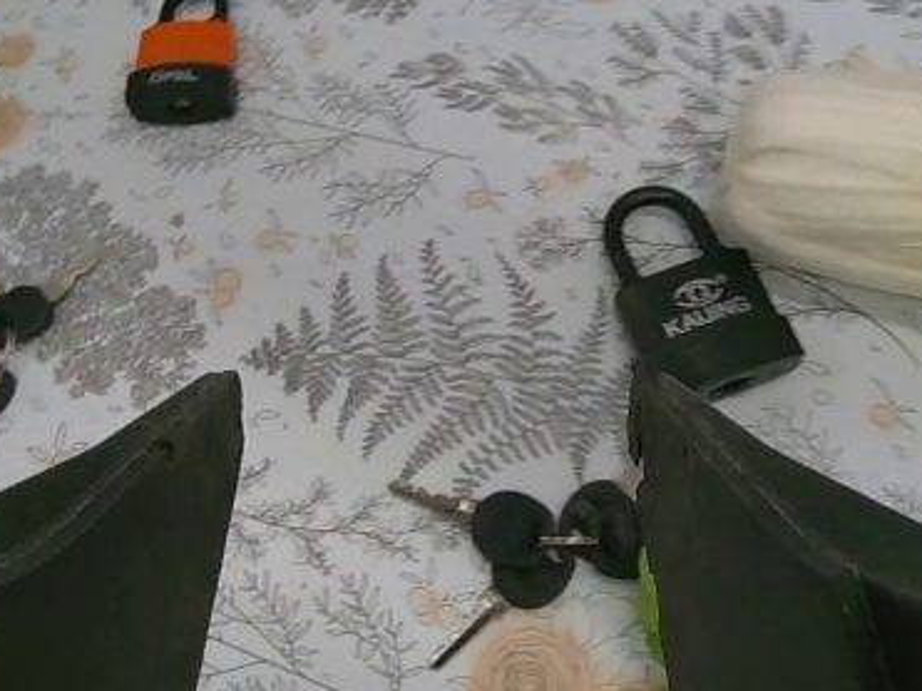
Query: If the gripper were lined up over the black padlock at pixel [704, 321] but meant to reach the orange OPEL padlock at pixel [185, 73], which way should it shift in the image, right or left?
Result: left
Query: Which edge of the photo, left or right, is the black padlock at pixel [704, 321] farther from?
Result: left
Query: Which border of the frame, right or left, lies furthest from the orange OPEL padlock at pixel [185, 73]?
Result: right
